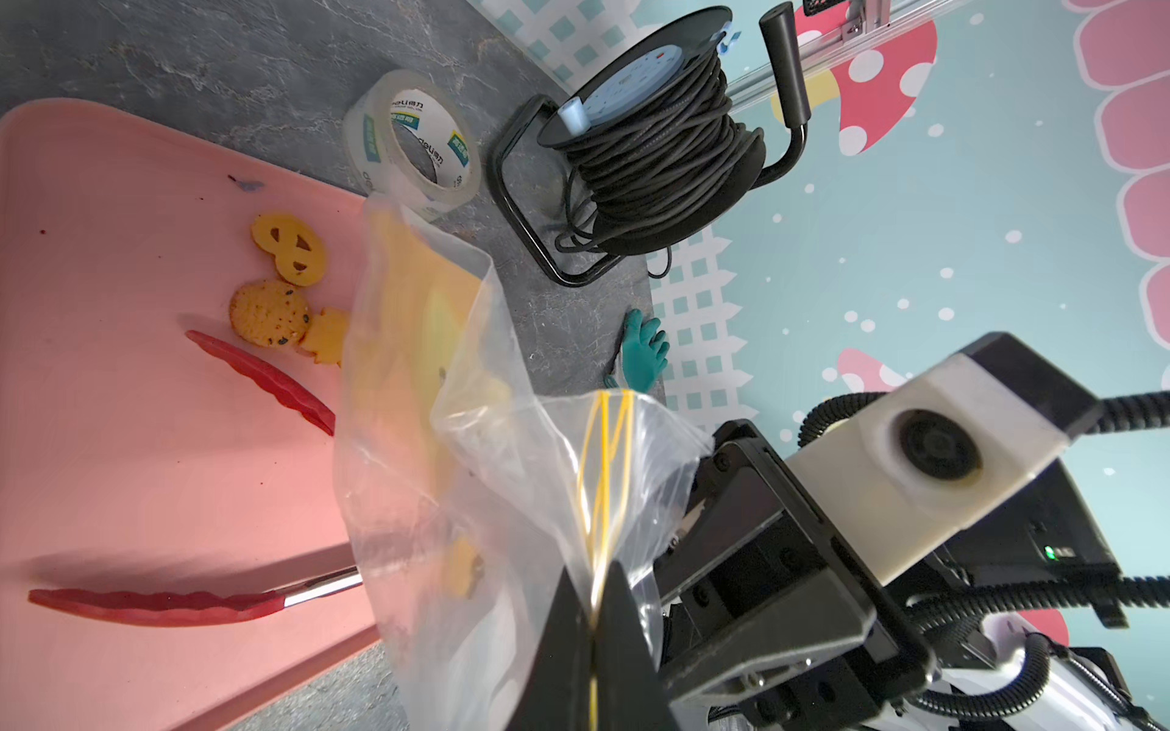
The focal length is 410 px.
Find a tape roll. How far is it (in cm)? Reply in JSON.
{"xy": [400, 92], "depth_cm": 32.5}
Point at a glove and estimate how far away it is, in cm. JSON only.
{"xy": [640, 363], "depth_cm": 67.6}
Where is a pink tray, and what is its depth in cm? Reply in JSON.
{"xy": [168, 478], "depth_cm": 21.6}
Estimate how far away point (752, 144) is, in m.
0.458
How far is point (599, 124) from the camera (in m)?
0.383
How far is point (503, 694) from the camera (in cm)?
10.0
